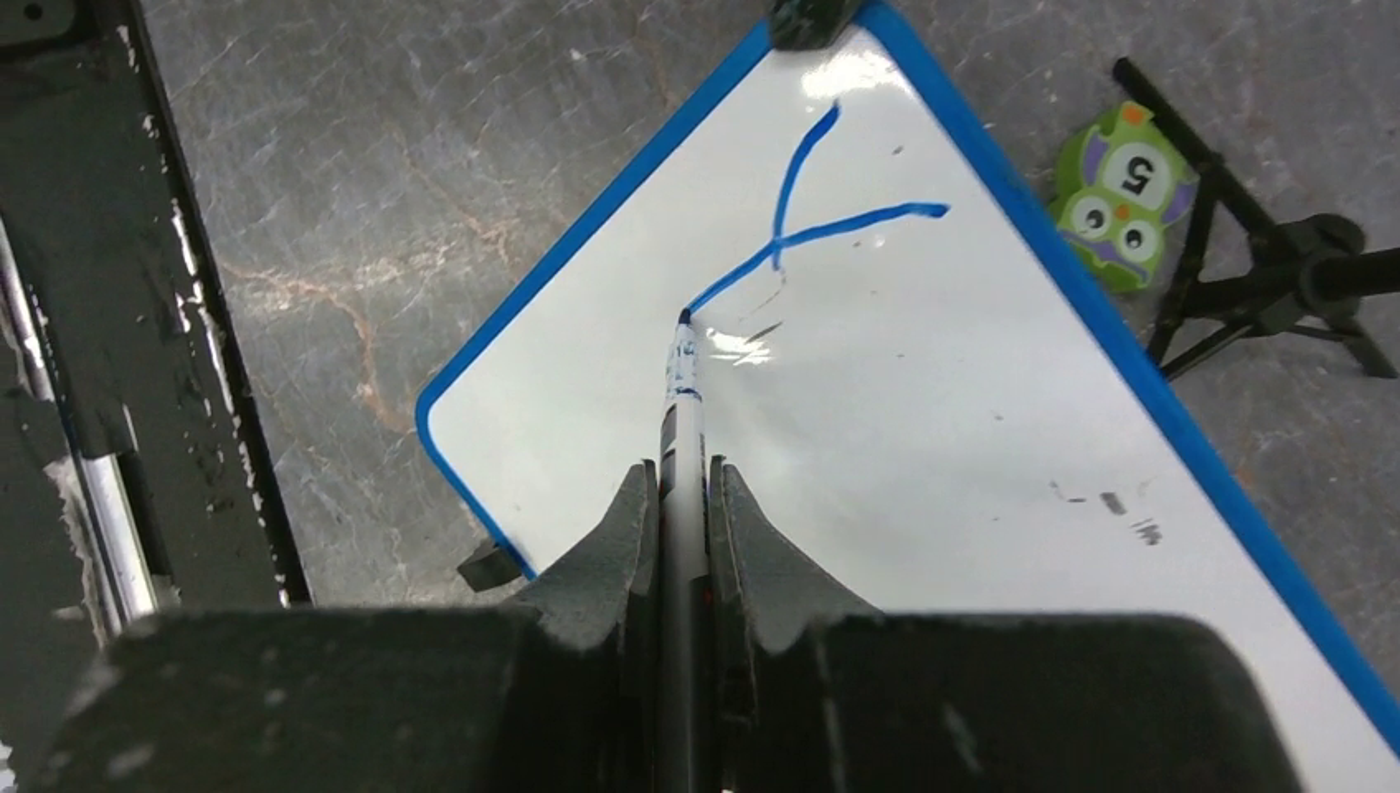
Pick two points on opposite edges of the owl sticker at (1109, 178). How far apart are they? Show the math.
Real size ≈ 6.1 cm
Edges: (1078, 136), (1163, 252)
Size in pixels = √((1163 − 1078)² + (252 − 136)²) = 144 px
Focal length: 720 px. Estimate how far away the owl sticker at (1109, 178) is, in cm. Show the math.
Depth = focal length × real size / size in pixels = 720 × 6.1 / 144 = 30.5 cm
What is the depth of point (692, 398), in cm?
15.8
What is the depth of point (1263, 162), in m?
0.321
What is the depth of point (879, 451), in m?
0.179
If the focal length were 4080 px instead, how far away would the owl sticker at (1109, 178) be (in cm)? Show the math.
Depth = focal length × real size / size in pixels = 4080 × 6.1 / 144 = 172.8 cm
